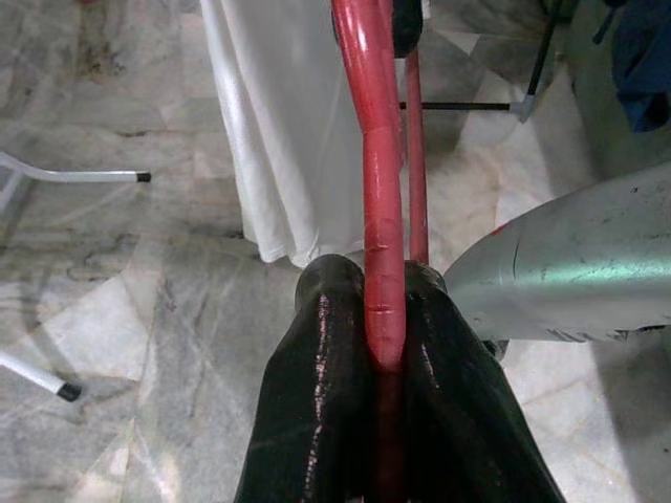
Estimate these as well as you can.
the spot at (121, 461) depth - 72.4 centimeters
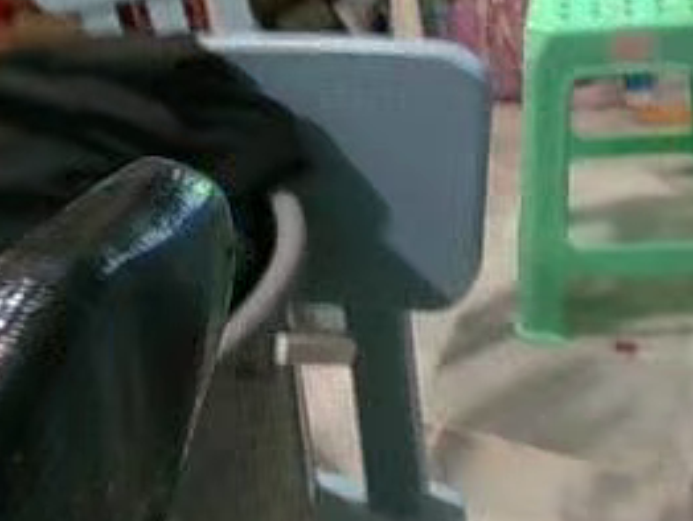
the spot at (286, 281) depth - 54.8 centimeters
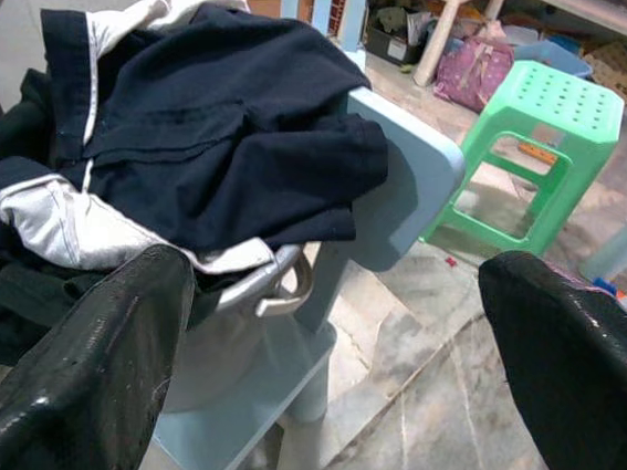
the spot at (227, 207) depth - 35.3 centimeters
